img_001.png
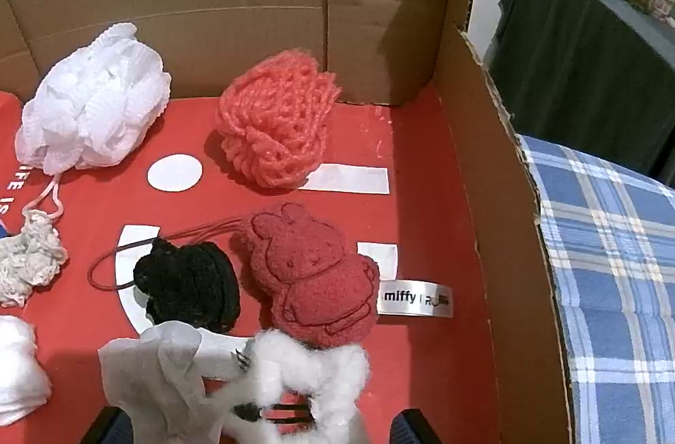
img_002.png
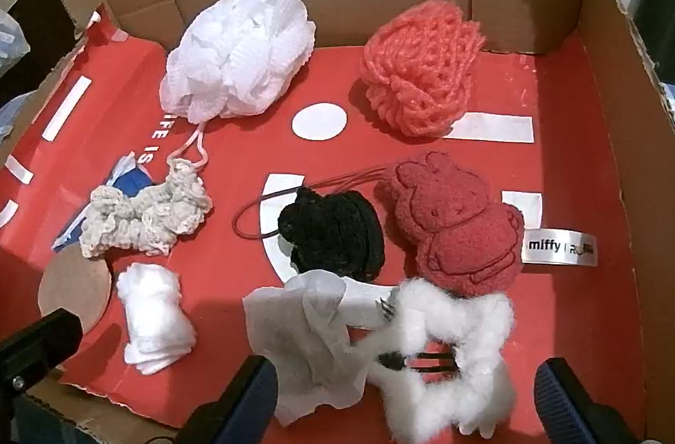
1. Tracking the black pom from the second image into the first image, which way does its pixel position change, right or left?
Left
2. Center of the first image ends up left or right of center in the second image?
Right
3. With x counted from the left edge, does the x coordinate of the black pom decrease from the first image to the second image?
No
